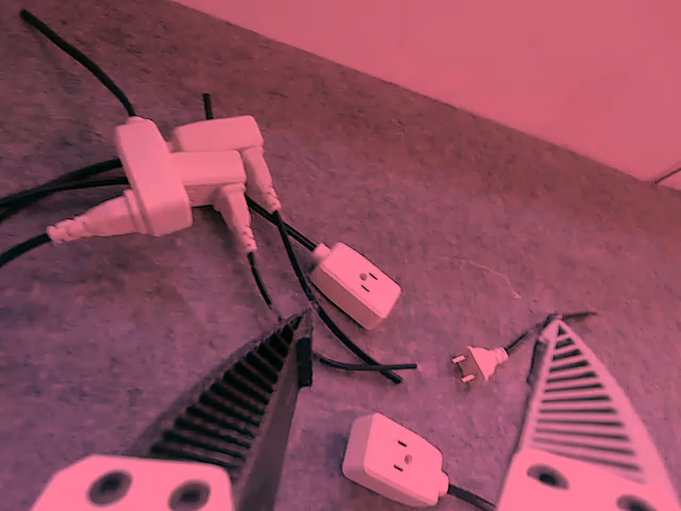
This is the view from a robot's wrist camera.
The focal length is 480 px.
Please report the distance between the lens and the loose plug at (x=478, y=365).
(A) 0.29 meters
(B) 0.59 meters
(A)
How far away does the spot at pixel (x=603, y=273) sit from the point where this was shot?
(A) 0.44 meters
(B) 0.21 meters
(A)
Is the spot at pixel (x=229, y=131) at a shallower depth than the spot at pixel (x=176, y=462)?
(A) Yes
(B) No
(B)
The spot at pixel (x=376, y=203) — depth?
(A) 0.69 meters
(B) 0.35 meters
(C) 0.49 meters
(B)
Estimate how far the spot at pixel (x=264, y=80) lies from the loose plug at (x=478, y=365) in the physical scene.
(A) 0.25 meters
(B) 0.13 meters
(A)
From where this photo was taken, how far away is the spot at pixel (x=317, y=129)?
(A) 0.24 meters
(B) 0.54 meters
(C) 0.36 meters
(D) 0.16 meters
(C)
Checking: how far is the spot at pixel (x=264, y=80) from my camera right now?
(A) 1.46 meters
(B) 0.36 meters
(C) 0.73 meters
(B)
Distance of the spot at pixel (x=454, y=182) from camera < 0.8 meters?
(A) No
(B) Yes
(B)
